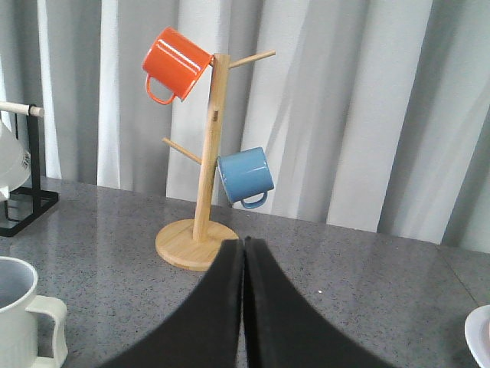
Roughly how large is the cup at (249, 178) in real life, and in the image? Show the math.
True size ≈ 6.8 cm
Opposite edges: (224, 186), (270, 172)
Size in the image = √((270 - 224)² + (186 - 172)²) = 48 px
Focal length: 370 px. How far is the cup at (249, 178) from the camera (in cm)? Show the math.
Depth = focal length × true size / size in the image = 370 × 6.8 / 48 = 52.4 cm
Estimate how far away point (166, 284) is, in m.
0.49
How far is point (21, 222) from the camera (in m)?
0.55
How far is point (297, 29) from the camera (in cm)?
58.7
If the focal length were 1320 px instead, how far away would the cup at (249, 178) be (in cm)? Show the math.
Depth = focal length × true size / size in the image = 1320 × 6.8 / 48 = 187.0 cm
